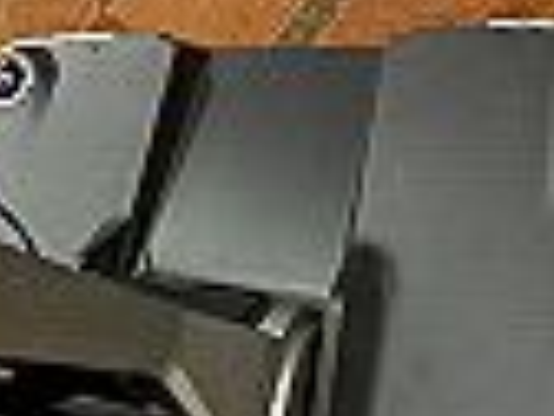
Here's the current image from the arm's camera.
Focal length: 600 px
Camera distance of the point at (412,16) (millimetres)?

I'd estimate 753 millimetres.

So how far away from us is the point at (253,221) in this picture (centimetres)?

Depth: 48.4 centimetres.

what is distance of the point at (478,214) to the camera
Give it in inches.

I'd estimate 15.9 inches.

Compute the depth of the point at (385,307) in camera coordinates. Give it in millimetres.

Close to 399 millimetres.

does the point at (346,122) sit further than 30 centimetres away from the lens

yep

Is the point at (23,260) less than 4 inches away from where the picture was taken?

nope

